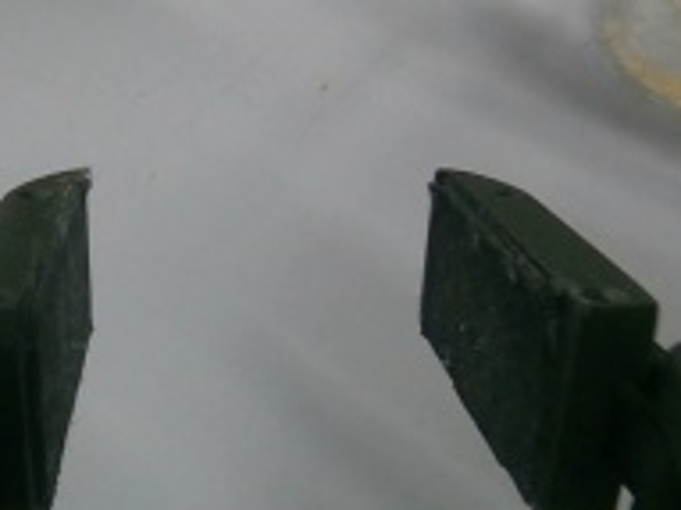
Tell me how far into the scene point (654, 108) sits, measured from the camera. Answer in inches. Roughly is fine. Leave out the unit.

7

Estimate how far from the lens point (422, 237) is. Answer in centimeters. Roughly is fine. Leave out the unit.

18

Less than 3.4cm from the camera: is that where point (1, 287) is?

no

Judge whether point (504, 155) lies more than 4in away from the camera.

yes

